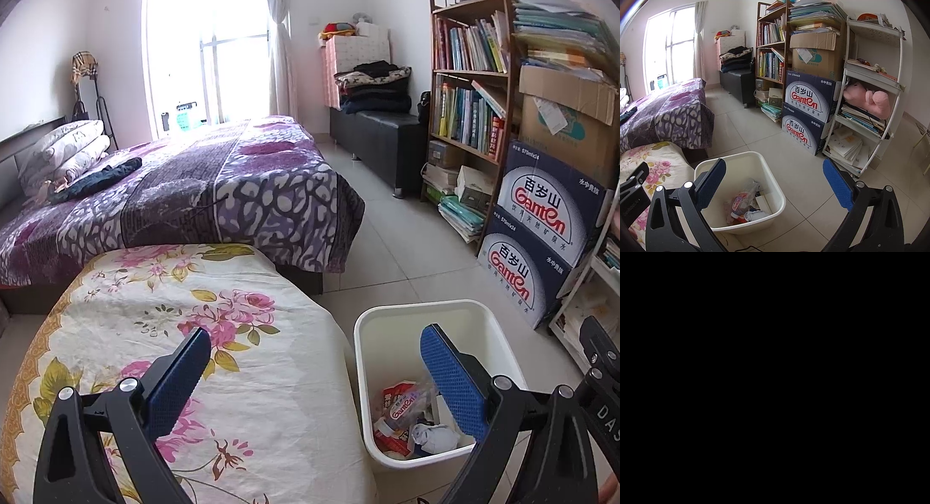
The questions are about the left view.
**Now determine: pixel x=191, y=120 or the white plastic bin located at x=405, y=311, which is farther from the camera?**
pixel x=191, y=120

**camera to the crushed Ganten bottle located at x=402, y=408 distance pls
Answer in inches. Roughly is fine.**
14 inches

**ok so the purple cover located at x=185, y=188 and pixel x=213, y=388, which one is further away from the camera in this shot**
the purple cover located at x=185, y=188

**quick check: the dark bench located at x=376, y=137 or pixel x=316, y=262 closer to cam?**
pixel x=316, y=262

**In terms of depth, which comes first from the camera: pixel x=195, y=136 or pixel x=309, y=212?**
pixel x=309, y=212

